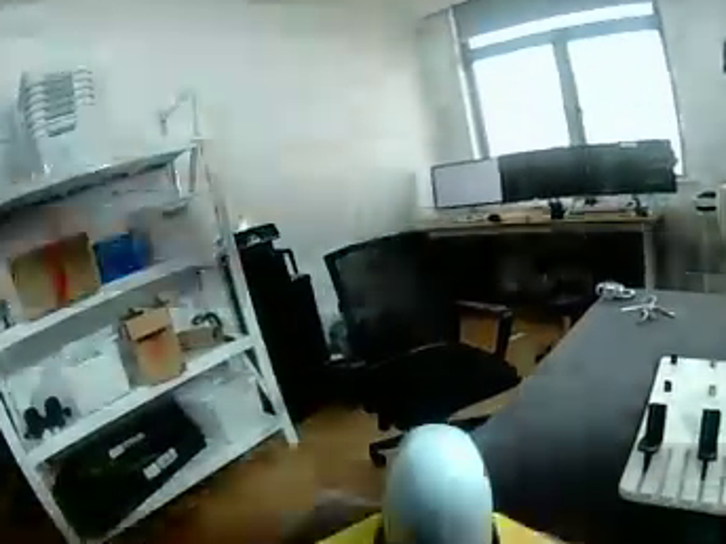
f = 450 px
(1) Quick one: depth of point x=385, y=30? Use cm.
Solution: That's 308.2 centimeters.
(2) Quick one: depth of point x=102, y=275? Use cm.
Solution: That's 147.2 centimeters.
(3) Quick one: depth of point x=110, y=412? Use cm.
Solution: That's 137.9 centimeters.
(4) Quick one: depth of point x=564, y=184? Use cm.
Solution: That's 256.3 centimeters.
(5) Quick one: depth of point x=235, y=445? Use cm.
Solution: That's 181.0 centimeters.
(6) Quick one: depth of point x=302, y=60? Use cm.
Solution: That's 261.1 centimeters.
